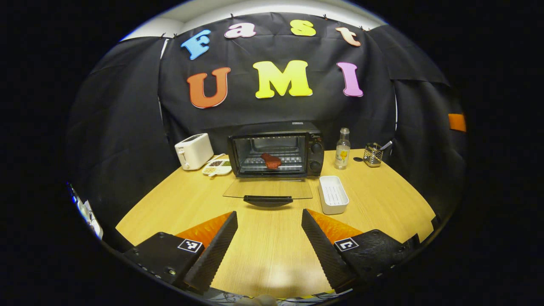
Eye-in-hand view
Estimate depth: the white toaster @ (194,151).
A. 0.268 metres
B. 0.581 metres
B.
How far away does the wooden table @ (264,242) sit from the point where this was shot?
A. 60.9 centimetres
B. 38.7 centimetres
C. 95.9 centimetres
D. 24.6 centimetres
D.
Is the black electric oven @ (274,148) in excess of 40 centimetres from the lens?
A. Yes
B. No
A.
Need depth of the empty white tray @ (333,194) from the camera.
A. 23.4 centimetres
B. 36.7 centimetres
B.
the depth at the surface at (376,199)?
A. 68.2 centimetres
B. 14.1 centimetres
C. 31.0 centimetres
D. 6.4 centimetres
C.
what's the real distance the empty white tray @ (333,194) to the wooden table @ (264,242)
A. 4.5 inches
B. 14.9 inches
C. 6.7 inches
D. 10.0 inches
D.
